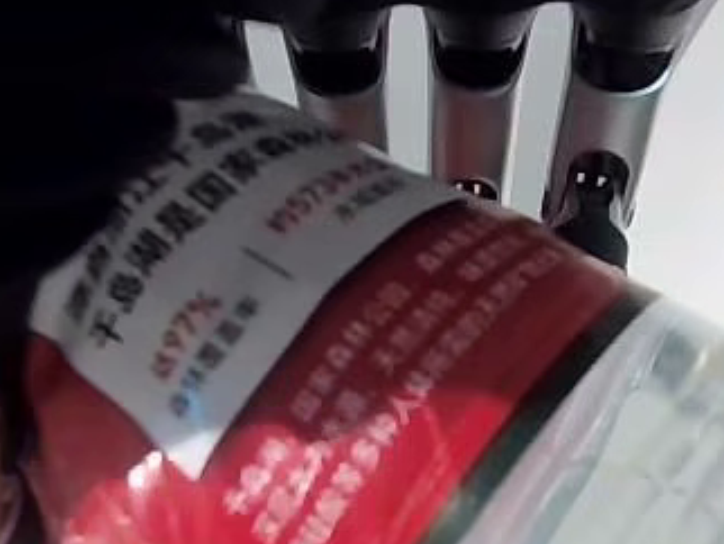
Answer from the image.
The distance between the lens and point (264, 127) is 8 cm.
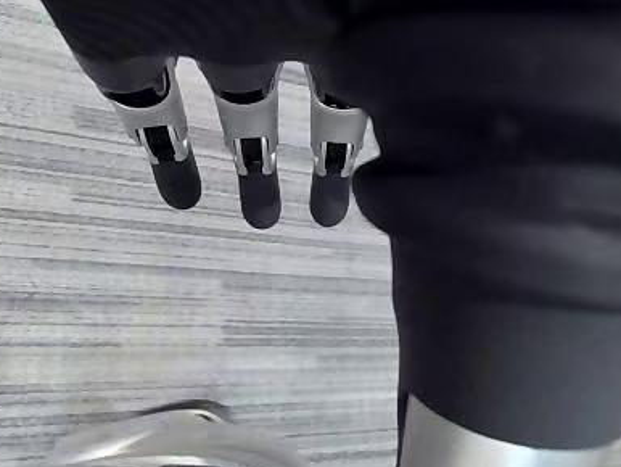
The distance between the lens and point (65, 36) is 9 cm.
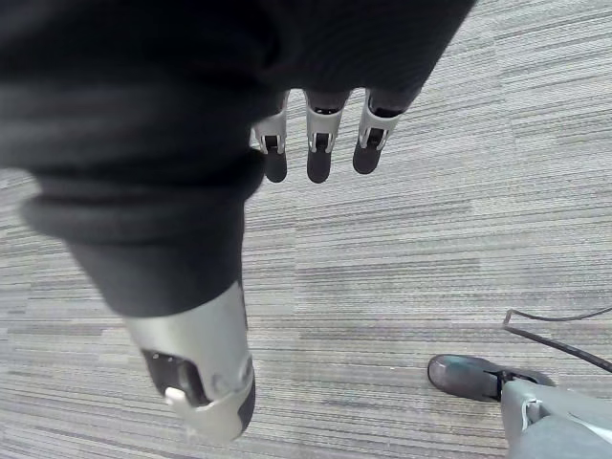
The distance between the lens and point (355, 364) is 58 cm.
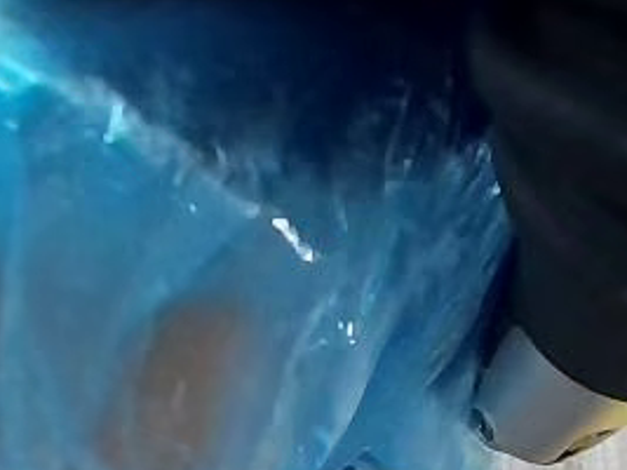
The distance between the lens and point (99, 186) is 10 cm.
